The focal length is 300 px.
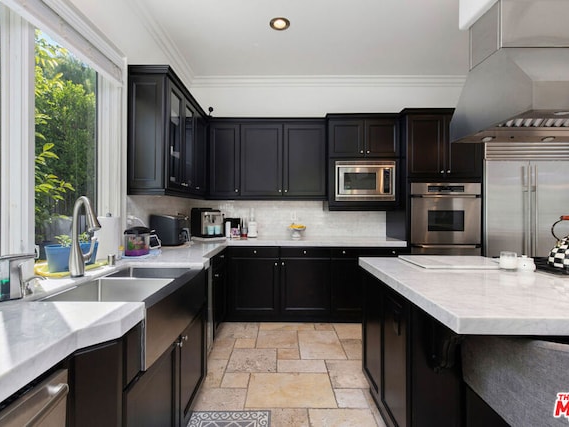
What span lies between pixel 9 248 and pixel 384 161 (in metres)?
3.36

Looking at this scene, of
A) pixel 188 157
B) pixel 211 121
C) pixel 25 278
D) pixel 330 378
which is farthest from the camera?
pixel 211 121

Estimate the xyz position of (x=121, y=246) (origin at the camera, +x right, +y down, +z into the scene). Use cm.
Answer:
(-119, 24, 215)

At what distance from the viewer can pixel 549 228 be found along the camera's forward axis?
3.20 meters

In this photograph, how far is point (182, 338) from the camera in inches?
60.9

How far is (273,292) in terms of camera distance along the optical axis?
11.2ft

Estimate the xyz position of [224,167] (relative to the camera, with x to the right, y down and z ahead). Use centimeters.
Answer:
(-74, -57, 366)

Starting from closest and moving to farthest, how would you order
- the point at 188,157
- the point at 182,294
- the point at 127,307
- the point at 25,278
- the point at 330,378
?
the point at 127,307 → the point at 25,278 → the point at 182,294 → the point at 330,378 → the point at 188,157

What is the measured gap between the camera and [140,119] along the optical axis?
236cm

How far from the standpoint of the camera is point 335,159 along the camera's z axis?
356 centimetres

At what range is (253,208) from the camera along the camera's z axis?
12.9 feet

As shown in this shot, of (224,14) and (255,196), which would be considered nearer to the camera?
(224,14)

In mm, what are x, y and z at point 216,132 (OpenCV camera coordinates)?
(-838, -995, 3639)

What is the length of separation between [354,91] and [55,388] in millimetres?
4101

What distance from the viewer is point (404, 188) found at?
345 cm

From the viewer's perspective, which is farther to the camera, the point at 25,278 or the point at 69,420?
the point at 25,278

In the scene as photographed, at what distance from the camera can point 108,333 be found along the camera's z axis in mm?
870

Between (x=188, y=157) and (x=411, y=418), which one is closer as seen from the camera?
(x=411, y=418)

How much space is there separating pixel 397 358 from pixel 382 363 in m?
0.27

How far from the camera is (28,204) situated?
150cm

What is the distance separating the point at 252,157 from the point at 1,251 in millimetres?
2591

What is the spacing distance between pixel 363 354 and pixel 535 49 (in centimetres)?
213

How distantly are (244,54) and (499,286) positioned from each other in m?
3.23
